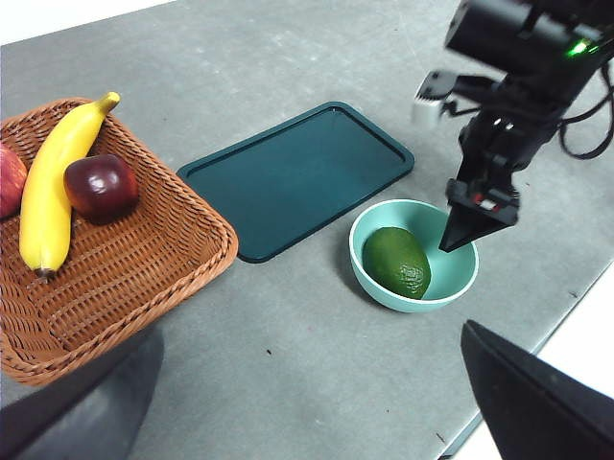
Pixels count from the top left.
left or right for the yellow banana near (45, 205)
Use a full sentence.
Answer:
To grasp the yellow banana near (45, 205), the jaws have to slide left.
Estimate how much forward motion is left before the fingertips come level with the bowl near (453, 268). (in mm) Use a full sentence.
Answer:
To be level with the bowl near (453, 268), the gripper must still advance 281 millimetres.
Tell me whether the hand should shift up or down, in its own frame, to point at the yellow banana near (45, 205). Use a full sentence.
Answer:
In the tool frame, the vertical direction toward the yellow banana near (45, 205) is down.
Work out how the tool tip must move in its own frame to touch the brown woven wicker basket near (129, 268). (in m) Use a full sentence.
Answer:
Measured from the fingertips in the gripper's own frame, the brown woven wicker basket near (129, 268) lies 0.179 metres left, 0.111 metres down and 0.275 metres forward.
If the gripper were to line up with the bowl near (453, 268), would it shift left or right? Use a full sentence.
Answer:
To center on the bowl near (453, 268), the arm must translate right.
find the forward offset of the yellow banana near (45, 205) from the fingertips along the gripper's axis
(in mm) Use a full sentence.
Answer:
To be level with the yellow banana near (45, 205), the gripper must still advance 284 millimetres.
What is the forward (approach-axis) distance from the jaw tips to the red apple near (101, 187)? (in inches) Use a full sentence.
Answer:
Only counting the approach direction, the red apple near (101, 187) is forward of the fingertip plane by 11.5 inches.
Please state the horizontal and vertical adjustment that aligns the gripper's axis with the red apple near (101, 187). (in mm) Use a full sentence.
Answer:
In the tool frame, pointing the fingers straight at the red apple near (101, 187) calls for a shift of 200 millimetres left and 35 millimetres down.
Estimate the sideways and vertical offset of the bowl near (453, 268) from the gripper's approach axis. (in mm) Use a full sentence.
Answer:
In the gripper frame, pointing the fingers straight at the bowl near (453, 268) calls for a shift of 135 millimetres right and 113 millimetres down.
